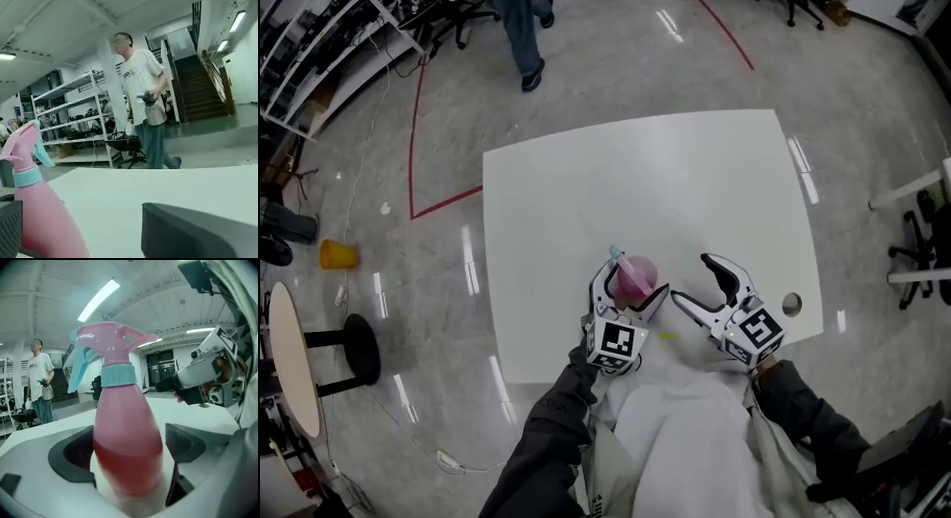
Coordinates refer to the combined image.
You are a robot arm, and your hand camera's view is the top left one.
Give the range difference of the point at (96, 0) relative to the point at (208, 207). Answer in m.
The point at (96, 0) is more remote from the camera than the point at (208, 207) by 1.84 m.
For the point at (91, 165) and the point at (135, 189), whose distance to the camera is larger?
Of the pair the point at (91, 165) and the point at (135, 189), the one farther out is the point at (91, 165).
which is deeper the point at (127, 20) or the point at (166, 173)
Comparing the point at (127, 20) with the point at (166, 173), the object at greater depth is the point at (127, 20).
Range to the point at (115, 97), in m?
The depth of the point at (115, 97) is 3.14 m.
